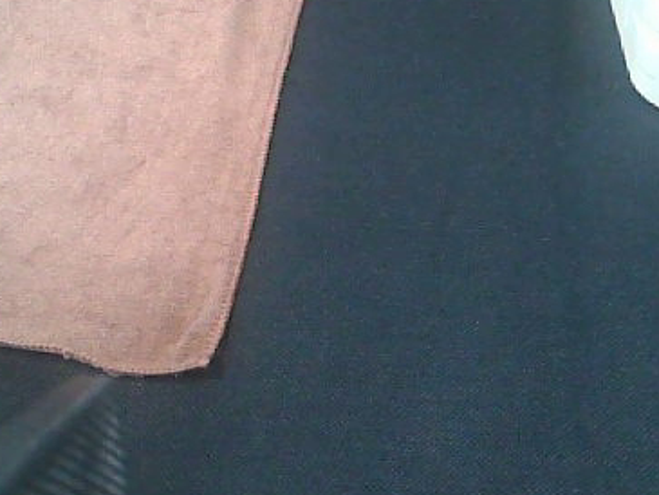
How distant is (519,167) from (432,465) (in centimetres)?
16.2

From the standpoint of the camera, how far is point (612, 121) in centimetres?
46.0

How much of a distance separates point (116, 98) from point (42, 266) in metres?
0.110

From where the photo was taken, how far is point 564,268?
41.0 centimetres

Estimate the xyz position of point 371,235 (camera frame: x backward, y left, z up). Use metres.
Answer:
(-0.430, -0.020, 0.006)

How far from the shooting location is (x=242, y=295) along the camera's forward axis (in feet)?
1.364

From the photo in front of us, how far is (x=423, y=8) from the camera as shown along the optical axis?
52.2 cm

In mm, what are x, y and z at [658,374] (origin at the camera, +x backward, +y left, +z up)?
(-375, -138, -54)

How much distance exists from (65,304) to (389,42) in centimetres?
22.5

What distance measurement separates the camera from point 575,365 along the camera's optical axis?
1.250 ft

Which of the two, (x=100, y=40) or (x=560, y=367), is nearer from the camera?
(x=560, y=367)

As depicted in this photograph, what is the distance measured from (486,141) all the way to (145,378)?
202 mm

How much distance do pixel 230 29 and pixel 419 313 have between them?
0.717 feet

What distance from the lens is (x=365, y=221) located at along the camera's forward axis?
43.5cm

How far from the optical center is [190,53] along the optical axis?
1.680 feet

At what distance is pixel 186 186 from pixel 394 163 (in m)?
0.104

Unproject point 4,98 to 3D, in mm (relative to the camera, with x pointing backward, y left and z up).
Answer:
(-499, 173, 80)

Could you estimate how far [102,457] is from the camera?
0.117m

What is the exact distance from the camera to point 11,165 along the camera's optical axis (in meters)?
0.470

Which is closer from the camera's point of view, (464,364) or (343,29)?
(464,364)
